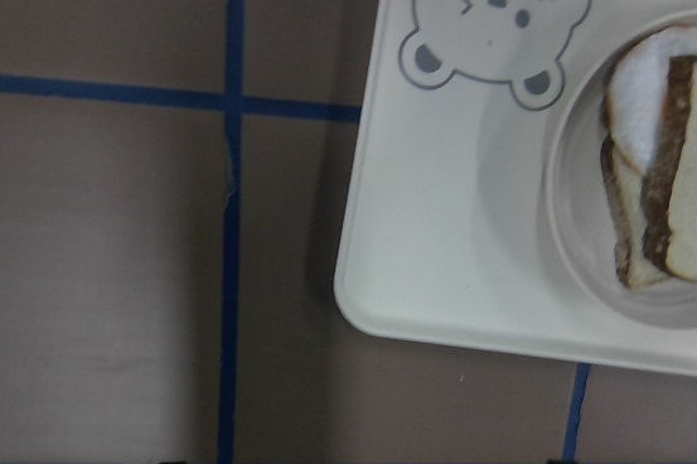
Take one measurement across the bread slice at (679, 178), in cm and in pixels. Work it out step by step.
Real size ≈ 12.7 cm
Edge pixels: (679, 57), (679, 276)
Size in the image = 276 − 57 = 219 px
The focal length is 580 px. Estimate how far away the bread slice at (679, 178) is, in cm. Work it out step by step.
Depth = focal length × real size ÷ size in the image = 580 × 12.7 ÷ 219 = 33.6 cm
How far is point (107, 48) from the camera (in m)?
0.322
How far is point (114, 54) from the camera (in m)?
0.323
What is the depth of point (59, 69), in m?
0.321
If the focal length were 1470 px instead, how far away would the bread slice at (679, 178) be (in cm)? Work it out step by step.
Depth = focal length × real size ÷ size in the image = 1470 × 12.7 ÷ 219 = 85.2 cm
